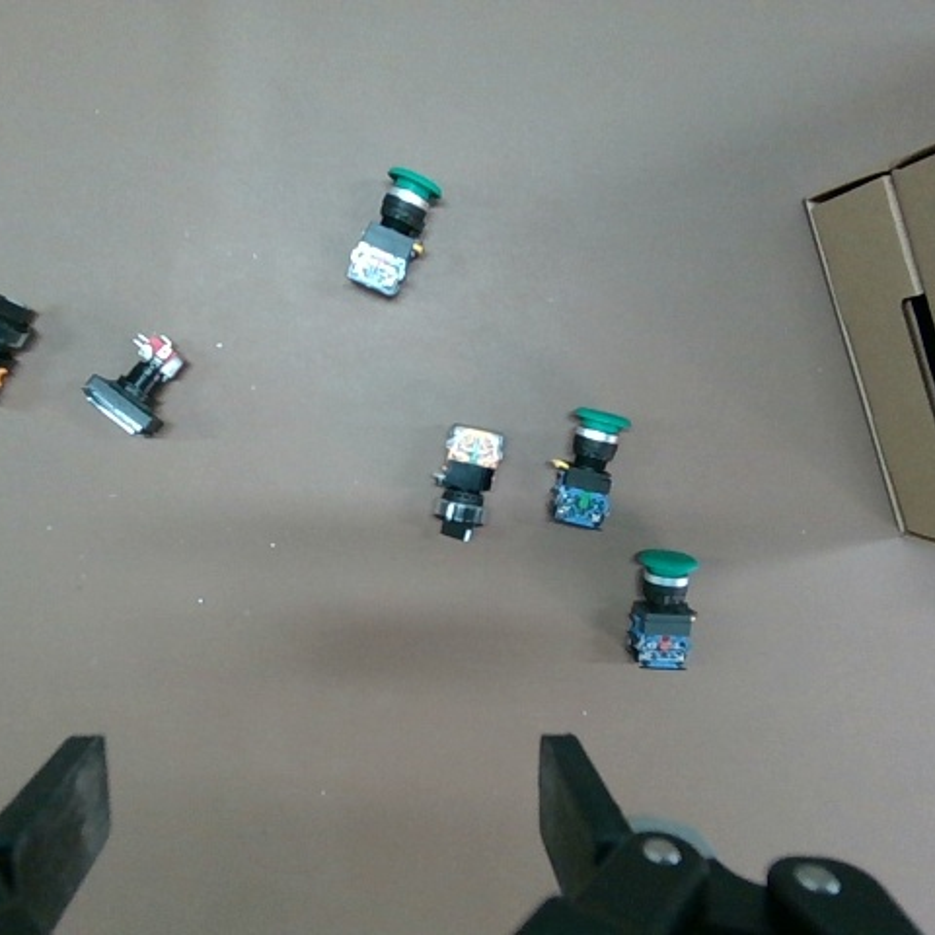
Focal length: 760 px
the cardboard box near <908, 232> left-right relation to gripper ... right
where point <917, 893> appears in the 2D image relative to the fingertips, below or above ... below
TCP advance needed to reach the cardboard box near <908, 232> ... 27 centimetres
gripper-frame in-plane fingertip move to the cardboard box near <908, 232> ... right: 31 centimetres, then up: 16 centimetres
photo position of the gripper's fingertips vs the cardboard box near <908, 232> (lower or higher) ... lower
